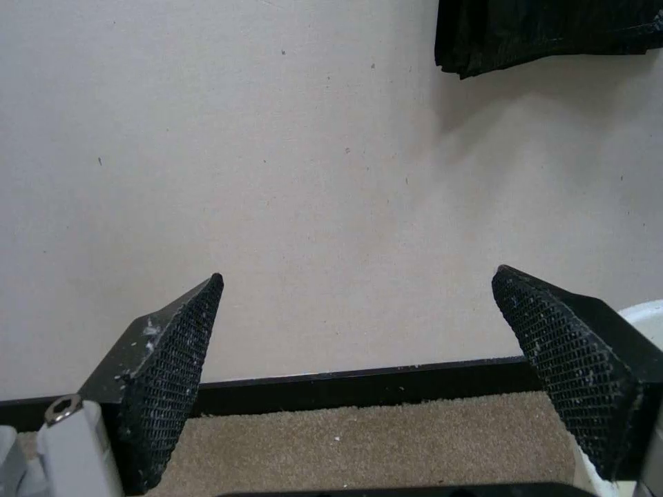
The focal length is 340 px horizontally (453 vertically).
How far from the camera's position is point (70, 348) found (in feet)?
1.679

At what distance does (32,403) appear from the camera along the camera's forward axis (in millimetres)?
575

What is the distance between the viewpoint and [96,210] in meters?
0.408

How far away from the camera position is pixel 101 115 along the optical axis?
1.187 ft

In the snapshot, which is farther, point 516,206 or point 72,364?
point 72,364

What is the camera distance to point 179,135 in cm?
36.6

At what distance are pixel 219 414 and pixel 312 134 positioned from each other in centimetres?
40.9

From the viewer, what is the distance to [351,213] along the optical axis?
0.399m

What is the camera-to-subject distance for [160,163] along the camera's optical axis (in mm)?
380

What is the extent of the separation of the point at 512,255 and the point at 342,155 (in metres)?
0.231

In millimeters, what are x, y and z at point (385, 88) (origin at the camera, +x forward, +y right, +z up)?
(337, 55, 124)

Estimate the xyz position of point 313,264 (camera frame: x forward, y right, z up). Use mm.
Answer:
(432, -21, -11)

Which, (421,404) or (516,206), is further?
(421,404)

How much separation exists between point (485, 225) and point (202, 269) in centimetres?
35.6

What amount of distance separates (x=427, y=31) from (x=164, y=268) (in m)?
0.378

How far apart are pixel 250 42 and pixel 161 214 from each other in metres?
0.192

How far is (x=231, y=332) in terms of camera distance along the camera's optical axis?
1.610 ft

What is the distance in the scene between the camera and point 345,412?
1.787 ft

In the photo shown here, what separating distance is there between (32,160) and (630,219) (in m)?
0.693

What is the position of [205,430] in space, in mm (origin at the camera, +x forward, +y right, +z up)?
(543, -203, -217)
